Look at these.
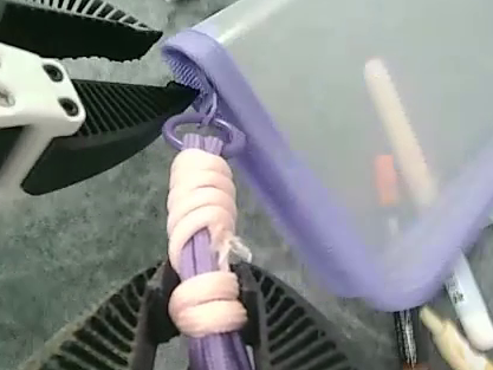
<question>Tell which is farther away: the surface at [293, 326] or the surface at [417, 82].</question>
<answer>The surface at [417, 82] is farther.</answer>
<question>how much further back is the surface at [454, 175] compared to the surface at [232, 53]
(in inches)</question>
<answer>The gap is 2.3 in.</answer>
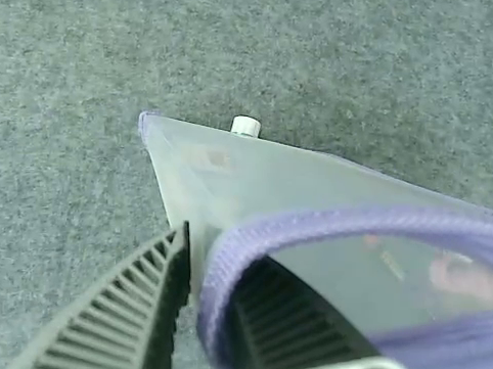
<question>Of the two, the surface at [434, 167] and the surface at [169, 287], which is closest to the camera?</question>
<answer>The surface at [169, 287], it seems.</answer>
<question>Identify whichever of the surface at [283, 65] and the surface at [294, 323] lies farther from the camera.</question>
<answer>The surface at [283, 65] sits farther back.</answer>
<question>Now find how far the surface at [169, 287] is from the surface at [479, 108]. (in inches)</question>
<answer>Close to 13.4 in.</answer>
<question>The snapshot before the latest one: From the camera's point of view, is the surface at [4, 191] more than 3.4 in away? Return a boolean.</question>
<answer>True</answer>
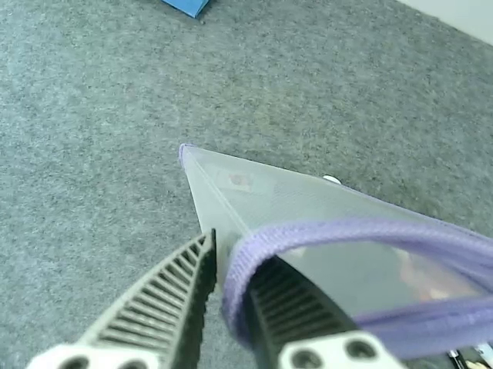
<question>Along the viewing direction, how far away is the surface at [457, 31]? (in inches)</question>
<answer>16.2 in from the camera.</answer>
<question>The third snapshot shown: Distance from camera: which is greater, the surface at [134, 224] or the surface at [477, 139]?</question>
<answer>The farther one is the surface at [477, 139].</answer>
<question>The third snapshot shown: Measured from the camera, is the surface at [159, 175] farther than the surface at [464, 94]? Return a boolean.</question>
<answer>False</answer>
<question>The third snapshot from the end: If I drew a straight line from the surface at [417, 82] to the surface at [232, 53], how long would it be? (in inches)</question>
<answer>Roughly 3.5 in.</answer>
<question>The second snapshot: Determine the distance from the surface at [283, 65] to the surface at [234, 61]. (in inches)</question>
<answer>1.5 in or so.</answer>
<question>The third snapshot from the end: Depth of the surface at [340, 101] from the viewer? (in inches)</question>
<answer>7.8 in, roughly.</answer>
